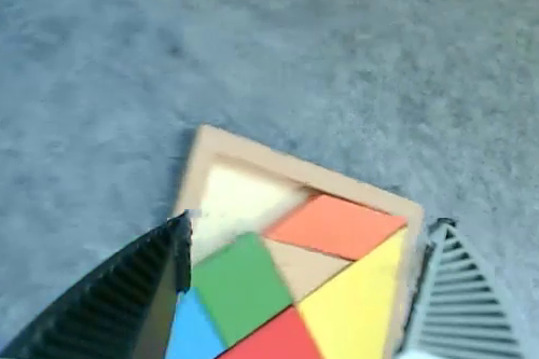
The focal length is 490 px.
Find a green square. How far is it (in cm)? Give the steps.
Pixel: (242, 289)
Endpoints: (218, 251), (263, 324)
Span in pixels = √((263 - 218)² + (324 - 251)²) = 86 px
True span ≈ 3.6 cm
Depth = focal length · true span / span in pixels = 490 · 3.6 / 86 = 20.5 cm
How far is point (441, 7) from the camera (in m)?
0.27
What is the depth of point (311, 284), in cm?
21.4
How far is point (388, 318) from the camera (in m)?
0.23
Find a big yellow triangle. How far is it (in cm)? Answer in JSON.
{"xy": [346, 315], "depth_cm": 21.8}
